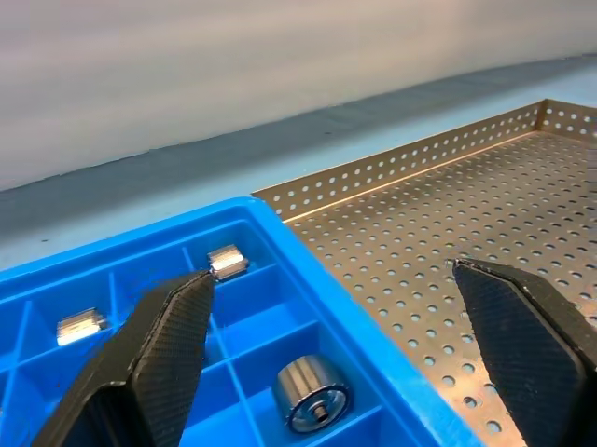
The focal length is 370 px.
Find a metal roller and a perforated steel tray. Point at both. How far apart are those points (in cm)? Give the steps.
Metal roller: pixel (312, 396), depth: about 16.2 cm
Perforated steel tray: pixel (496, 188), depth: about 37.5 cm
Offset in the image plane: about 22.9 cm
Depth offset = 37.5 - 16.2 = 21.3 cm
Total distance = sqrt(offset in the image plane^2 + depth offset^2) = sqrt(22.9^2 + 21.3^2) = 31.3 cm
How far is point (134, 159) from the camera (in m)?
0.56
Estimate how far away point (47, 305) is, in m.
0.24
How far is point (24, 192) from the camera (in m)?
0.50
